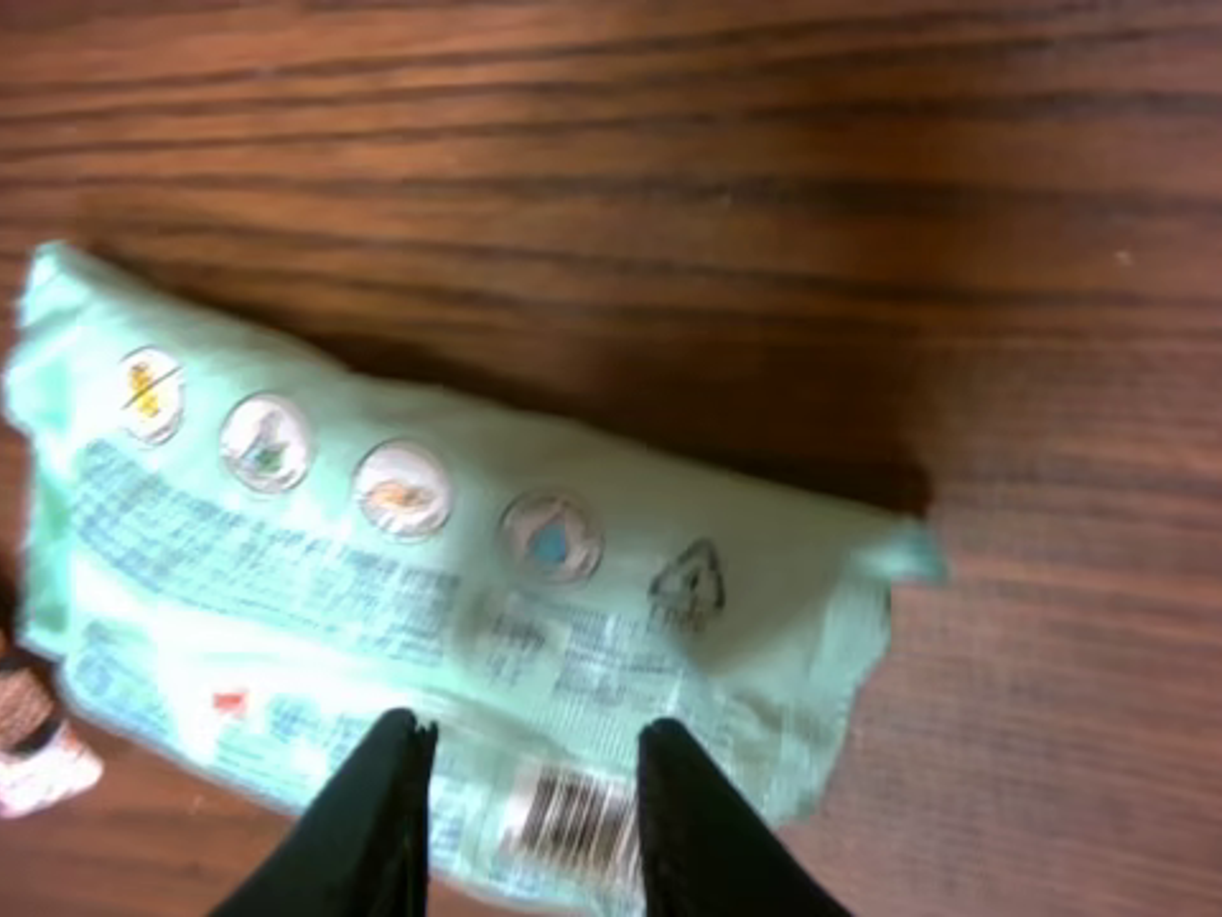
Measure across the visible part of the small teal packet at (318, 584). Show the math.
Actual size ≈ 12.6 cm
Endpoints: (34, 492), (835, 753)
Size in pixels = √((835 − 34)² + (753 − 492)²) = 842 px
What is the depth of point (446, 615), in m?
0.11
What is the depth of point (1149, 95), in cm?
8.1
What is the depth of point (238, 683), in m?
0.12
